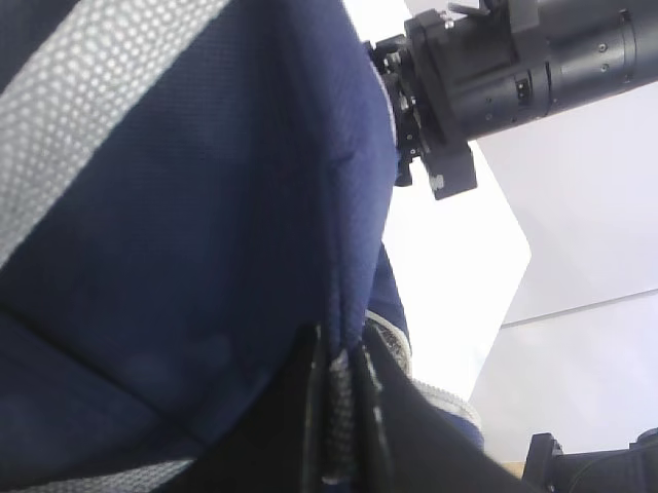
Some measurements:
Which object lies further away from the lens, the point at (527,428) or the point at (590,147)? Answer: The point at (527,428) is the more distant one.
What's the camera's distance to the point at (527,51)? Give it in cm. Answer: The depth is 21.2 centimeters.
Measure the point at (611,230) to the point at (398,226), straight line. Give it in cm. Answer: Somewhere around 47.1 centimeters.
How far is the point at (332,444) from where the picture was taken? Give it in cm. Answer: Approximately 9.4 centimeters.
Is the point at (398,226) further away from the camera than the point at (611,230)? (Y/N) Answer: N
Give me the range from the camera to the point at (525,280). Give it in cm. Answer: Estimated at 93.6 centimeters.
